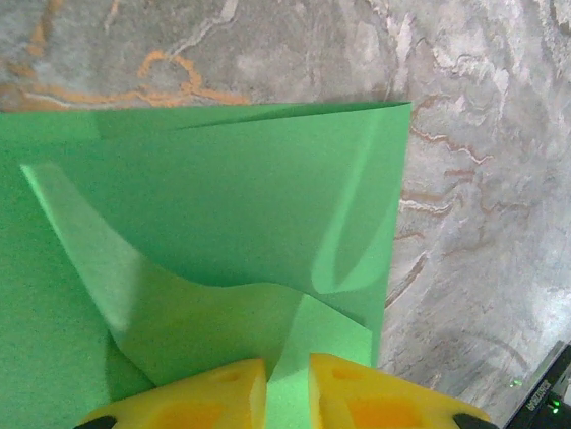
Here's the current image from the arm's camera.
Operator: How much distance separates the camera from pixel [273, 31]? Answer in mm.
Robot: Looks like 70 mm.
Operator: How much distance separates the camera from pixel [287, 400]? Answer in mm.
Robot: Looks like 99 mm.
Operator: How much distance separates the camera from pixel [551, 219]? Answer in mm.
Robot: Looks like 226 mm.
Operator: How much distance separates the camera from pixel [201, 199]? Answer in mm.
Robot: Looks like 69 mm.
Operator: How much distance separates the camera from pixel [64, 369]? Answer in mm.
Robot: Looks like 60 mm.
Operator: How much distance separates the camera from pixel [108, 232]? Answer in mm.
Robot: Looks like 59 mm.
